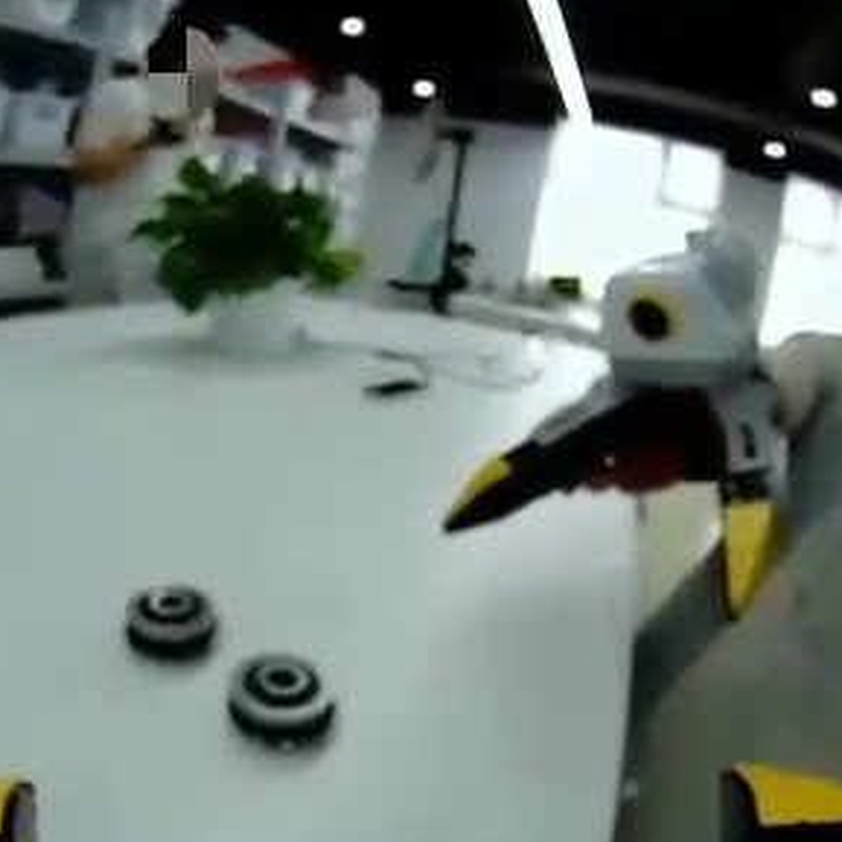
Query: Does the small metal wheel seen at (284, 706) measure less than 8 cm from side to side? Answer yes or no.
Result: Yes
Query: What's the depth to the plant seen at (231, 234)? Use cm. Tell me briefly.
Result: Looks like 83.0 cm.
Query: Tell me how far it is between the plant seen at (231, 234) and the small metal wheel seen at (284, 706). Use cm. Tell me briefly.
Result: Somewhere around 77.9 cm.
